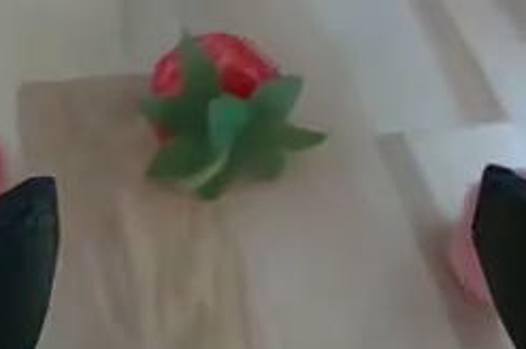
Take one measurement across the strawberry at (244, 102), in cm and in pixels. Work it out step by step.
Actual size: about 3.5 cm
Edges: (156, 131), (302, 83)
Apparent size = sqrt((302 - 156)^2 + (131 - 83)^2) = 154 px
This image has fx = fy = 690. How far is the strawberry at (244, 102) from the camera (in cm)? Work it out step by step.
Depth = focal length * actual size / apparent size = 690 * 3.5 / 154 = 15.7 cm
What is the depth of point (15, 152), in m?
0.164
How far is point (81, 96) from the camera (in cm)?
17.6
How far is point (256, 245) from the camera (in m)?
0.159
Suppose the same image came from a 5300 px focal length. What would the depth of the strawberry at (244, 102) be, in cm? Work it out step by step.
Depth = focal length * actual size / apparent size = 5300 * 3.5 / 154 = 120.5 cm
